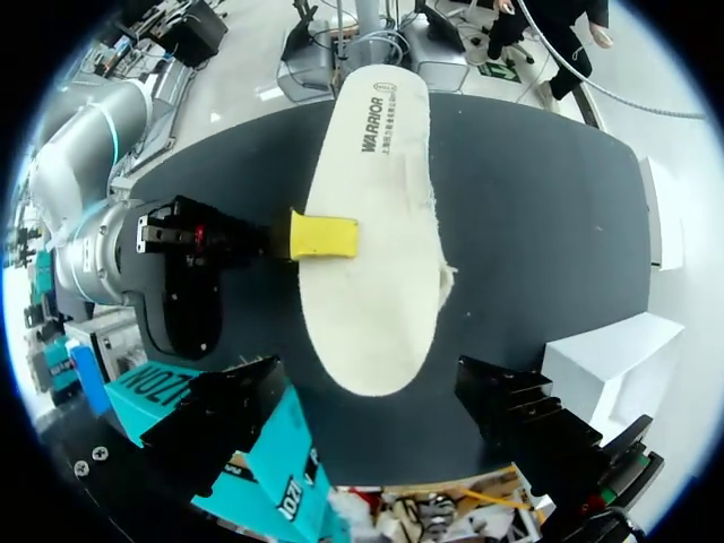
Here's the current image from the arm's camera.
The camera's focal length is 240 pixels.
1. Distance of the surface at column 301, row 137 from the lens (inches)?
11.0
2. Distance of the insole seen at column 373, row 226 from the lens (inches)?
5.4
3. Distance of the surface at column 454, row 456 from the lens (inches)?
12.7
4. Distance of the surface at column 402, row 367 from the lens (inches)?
5.3
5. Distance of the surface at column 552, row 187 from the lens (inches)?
10.2
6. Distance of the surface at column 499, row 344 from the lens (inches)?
11.5
